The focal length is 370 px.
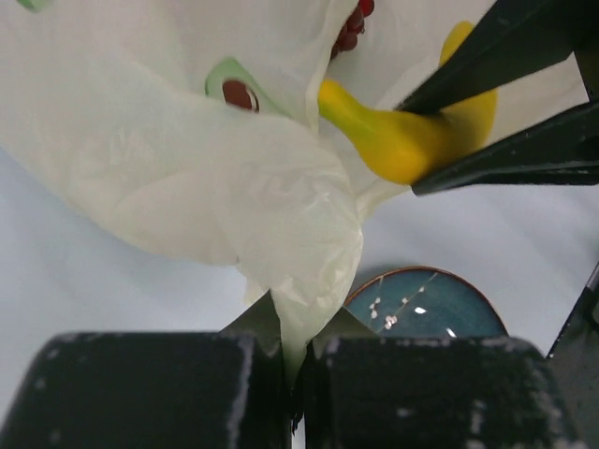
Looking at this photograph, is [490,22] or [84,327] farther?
[84,327]

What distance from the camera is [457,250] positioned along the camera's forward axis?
0.394 meters

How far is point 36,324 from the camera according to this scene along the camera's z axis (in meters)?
0.288

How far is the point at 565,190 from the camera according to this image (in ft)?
1.471

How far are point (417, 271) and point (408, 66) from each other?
0.755 feet

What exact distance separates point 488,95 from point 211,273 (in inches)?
9.80

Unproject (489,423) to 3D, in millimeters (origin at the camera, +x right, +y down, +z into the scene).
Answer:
(16, 17, 30)

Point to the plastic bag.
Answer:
(187, 168)

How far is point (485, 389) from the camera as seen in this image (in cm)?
3.2

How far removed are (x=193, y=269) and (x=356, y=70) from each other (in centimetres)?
26.5

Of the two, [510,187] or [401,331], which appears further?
[510,187]

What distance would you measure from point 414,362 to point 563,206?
1.689ft

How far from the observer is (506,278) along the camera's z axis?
0.406 m

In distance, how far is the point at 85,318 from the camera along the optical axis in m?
0.296

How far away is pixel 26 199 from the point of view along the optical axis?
0.983ft

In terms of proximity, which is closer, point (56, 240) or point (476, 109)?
point (476, 109)

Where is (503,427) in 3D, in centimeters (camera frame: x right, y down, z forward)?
(1.7, 1.7, 3.0)

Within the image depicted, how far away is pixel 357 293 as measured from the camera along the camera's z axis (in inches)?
12.97
